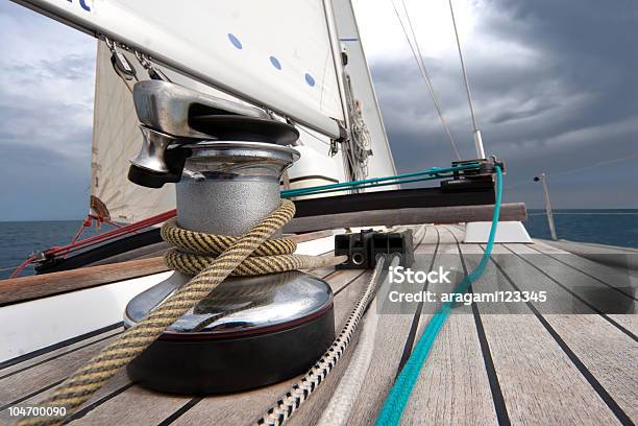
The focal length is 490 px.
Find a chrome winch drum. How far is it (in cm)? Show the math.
Position in the image: (239, 305)
Edge pixels: (232, 119), (232, 391)
Apparent span = 391 − 119 = 272 px
Actual span ≈ 20.1 cm
Depth = focal length × actual span / apparent span = 490 × 20.1 / 272 = 36.2 cm
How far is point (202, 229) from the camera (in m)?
0.385
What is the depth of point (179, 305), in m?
0.314
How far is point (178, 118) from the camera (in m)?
0.361
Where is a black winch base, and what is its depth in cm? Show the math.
Position in the image: (232, 358)
Edge pixels: (128, 375), (333, 339)
Apparent span = √((333 − 128)² + (375 − 339)²) = 208 px
Actual span ≈ 14.7 cm
Depth = focal length × actual span / apparent span = 490 × 14.7 / 208 = 34.6 cm
